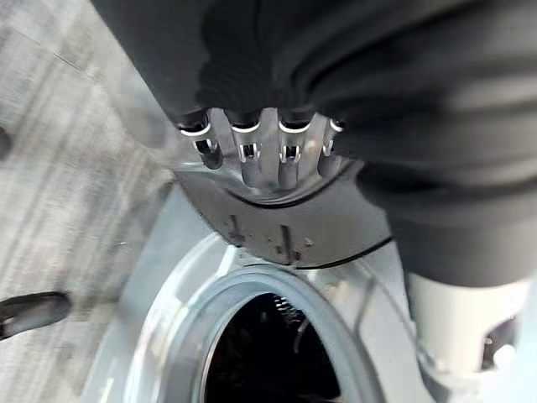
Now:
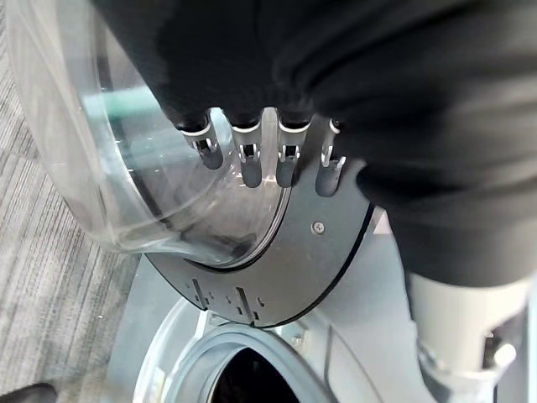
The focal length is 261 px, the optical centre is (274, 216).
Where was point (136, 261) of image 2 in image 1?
[162, 198]
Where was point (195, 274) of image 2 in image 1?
[234, 209]
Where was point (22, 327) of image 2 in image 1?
[48, 237]
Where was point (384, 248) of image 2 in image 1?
hidden
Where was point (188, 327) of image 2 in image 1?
[209, 265]
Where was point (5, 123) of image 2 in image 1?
[58, 27]
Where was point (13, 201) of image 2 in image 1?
[55, 110]
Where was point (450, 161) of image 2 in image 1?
on the gripper
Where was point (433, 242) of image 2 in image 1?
on the gripper
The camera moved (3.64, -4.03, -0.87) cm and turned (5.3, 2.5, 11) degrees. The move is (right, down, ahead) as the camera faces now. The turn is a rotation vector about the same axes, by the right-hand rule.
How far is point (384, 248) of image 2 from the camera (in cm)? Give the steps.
Match in image 1: hidden, so can't triangulate
Depth: about 22.9 cm
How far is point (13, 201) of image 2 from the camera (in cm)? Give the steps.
Match in image 1: (55, 110)
Lens distortion: small
Corrected for the turn = (55, 110) rotated by (-5.3, -2.5, -11) degrees = (27, 178)
Parallax in y = 178 - 201 = -23 px
Pixels from centre = 178 - 216 = -38 px
Depth = (focal length * move down - pixels from centre * move ahead) / parallax = (261 * (-4.03) - (-38) * (-0.87)) / (-23) = (-1051.83 - 33.06) / (-23) = -1084.89 / (-23) = 47.2 cm
